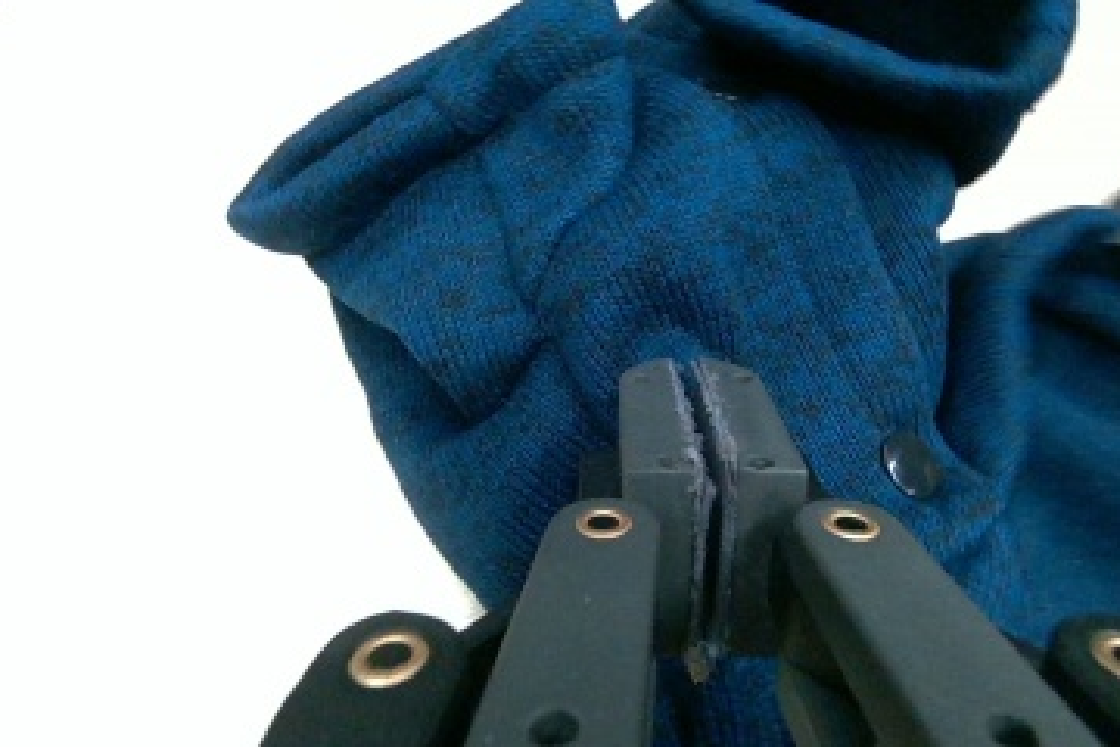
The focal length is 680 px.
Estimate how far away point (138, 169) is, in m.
0.225
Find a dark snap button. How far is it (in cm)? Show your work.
Position in the image: (906, 465)
Edge pixels: (888, 436), (931, 493)
Size in pixels = sqrt((931 - 888)^2 + (493 - 436)^2) = 71 px
True size ≈ 1.1 cm
Distance = focal length * true size / size in pixels = 680 * 1.1 / 71 = 10.5 cm
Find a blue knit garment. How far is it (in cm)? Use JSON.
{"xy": [714, 234], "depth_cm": 11.1}
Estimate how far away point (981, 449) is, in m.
0.125
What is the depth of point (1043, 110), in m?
0.256
